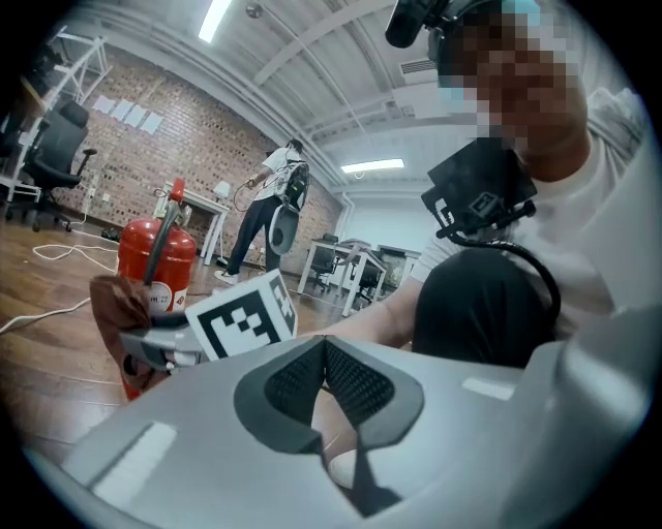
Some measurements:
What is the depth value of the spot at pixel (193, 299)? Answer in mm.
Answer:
approx. 686 mm
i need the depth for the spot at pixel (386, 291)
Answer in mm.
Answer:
approx. 3199 mm
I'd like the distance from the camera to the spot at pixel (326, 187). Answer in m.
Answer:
approx. 3.295 m
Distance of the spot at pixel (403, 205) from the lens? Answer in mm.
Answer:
approx. 3142 mm
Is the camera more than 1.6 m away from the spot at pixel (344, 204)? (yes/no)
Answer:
yes
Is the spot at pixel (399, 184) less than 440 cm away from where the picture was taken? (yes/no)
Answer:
yes
